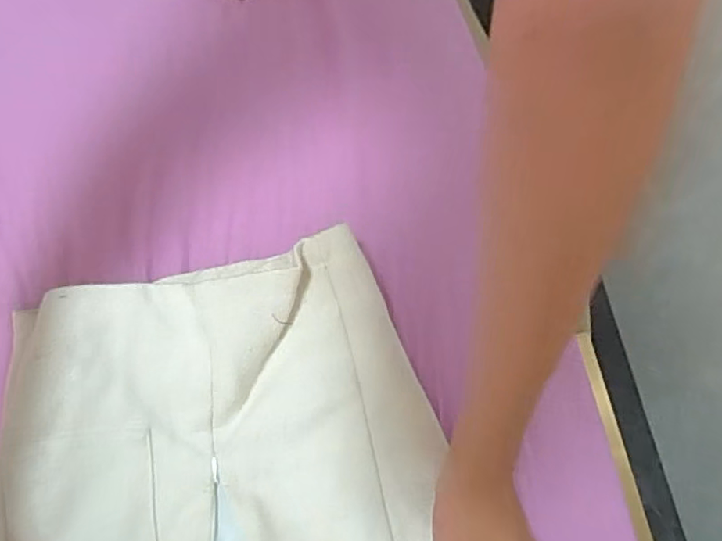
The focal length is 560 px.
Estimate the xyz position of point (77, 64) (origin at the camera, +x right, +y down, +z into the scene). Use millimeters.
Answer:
(-252, -182, 482)

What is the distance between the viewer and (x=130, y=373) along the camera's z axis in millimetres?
370

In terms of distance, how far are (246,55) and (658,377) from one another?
0.686m

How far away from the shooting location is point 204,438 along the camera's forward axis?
0.377 metres

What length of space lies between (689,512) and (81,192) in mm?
864

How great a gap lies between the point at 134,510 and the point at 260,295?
6.94 inches

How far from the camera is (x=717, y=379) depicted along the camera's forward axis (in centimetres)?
74.3

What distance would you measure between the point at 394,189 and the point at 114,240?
0.764 feet

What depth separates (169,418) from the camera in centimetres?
37.4

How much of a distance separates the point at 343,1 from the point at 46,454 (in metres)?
0.474

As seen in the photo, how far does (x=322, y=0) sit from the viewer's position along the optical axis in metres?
0.558

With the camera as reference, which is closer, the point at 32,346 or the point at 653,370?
the point at 32,346

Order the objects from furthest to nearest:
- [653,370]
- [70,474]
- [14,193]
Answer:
[653,370] → [14,193] → [70,474]

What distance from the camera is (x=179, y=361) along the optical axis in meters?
0.380

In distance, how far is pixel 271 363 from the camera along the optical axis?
15.54 inches

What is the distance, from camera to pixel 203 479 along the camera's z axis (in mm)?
371

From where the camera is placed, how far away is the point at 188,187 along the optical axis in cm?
45.3

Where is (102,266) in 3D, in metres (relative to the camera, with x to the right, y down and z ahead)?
(-0.207, -0.003, 0.420)

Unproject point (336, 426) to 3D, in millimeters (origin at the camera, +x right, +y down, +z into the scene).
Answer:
(-18, 111, 385)

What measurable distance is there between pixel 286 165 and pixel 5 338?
10.52 inches

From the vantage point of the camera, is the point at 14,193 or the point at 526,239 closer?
the point at 526,239

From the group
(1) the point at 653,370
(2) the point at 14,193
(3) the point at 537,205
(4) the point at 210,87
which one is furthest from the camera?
(1) the point at 653,370

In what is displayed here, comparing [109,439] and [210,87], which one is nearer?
[109,439]
